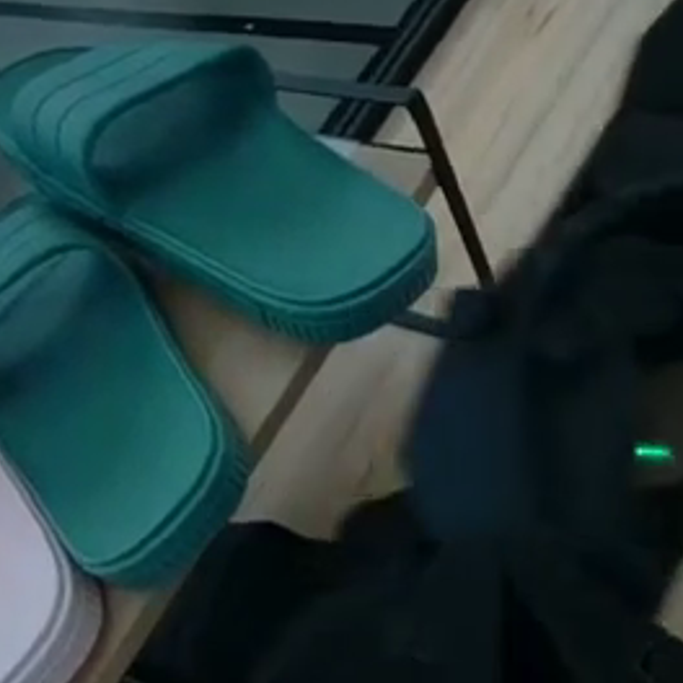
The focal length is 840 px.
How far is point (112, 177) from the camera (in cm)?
35.9
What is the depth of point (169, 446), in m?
0.32
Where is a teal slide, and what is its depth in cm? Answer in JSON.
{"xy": [146, 135], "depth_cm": 36.4}
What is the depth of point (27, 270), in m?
0.35
